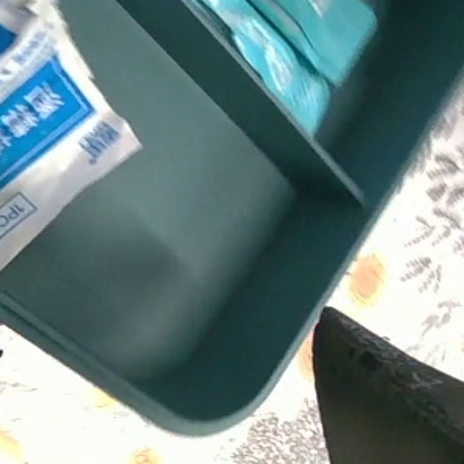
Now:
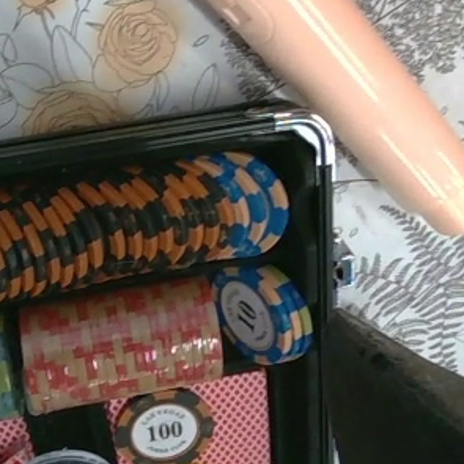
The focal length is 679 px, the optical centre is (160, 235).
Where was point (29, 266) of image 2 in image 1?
out of view
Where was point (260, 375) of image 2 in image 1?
out of view
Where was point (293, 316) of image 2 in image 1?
out of view
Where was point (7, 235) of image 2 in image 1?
out of view
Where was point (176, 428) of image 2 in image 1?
out of view
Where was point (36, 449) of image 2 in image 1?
out of view
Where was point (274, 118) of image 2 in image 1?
out of view
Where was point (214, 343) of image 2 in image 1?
out of view
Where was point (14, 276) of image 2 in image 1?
out of view
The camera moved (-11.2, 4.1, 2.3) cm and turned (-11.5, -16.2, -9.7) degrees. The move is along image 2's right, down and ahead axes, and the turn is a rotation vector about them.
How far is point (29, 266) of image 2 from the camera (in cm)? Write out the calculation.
In image 1: out of view, so can't triangulate
Depth by eye ≈ 21.5 cm
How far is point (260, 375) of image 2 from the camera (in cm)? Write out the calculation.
In image 1: out of view, so can't triangulate
Depth by eye ≈ 27.0 cm
